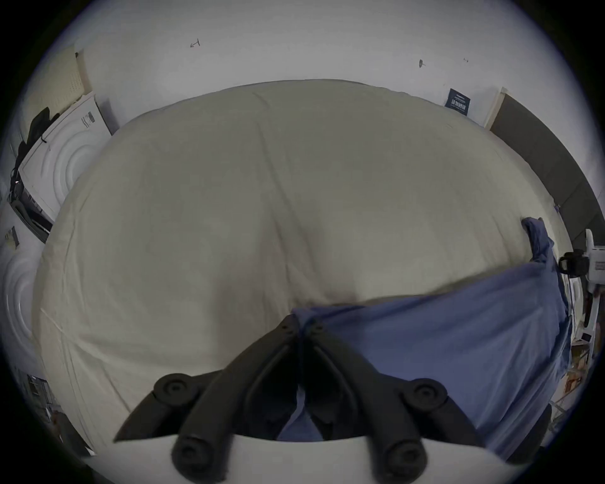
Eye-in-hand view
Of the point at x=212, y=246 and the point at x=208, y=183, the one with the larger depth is the point at x=208, y=183.
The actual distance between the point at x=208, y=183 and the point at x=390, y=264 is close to 19.1cm.
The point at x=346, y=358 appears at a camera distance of 6.4cm.
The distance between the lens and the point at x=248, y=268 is 12.4cm.
